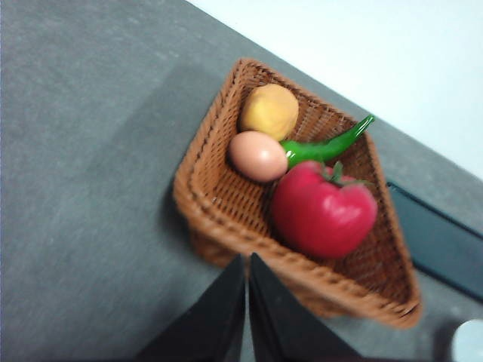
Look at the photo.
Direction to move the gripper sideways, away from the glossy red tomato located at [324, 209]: left.
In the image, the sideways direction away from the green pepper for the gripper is left.
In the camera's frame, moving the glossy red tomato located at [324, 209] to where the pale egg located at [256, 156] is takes 0.05 metres left, 0.04 metres up and 0.06 metres forward.
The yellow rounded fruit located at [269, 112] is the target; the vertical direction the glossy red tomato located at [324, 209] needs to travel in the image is up.
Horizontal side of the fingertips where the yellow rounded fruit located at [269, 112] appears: right
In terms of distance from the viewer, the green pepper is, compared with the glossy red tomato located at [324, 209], farther.
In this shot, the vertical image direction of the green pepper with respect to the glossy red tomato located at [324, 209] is up.
